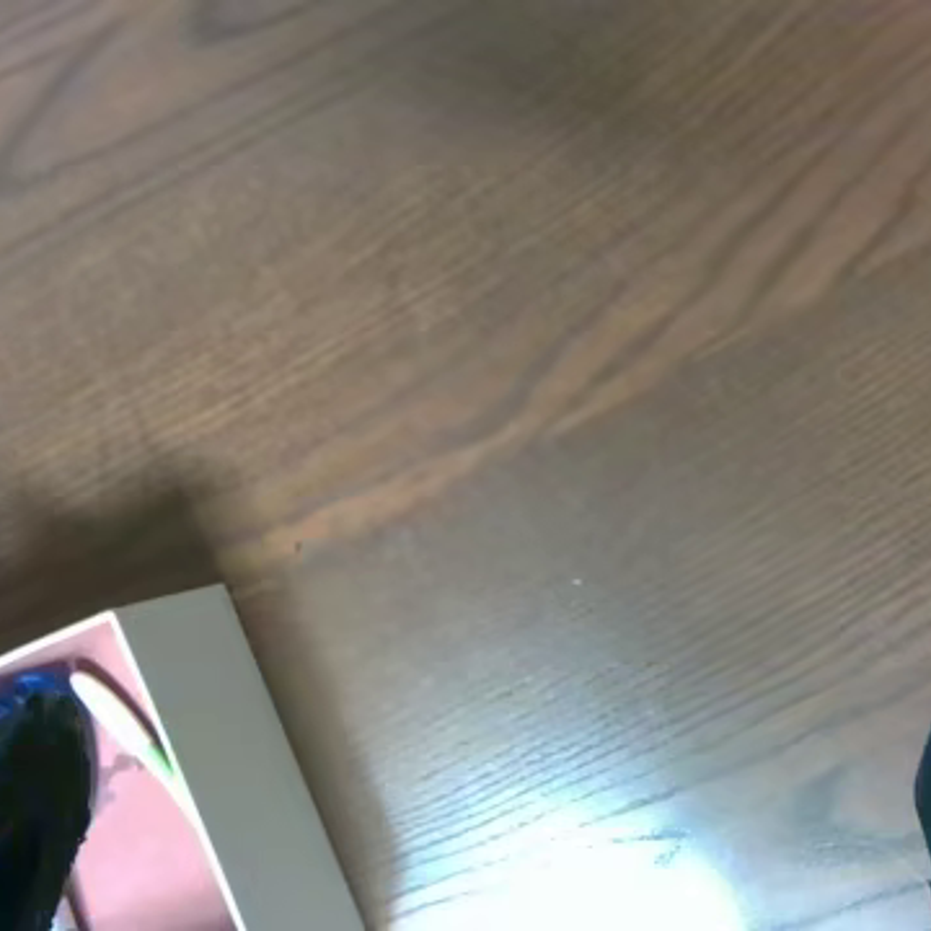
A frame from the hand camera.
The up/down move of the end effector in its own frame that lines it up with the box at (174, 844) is 25 cm down.
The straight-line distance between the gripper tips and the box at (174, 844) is 36 cm.
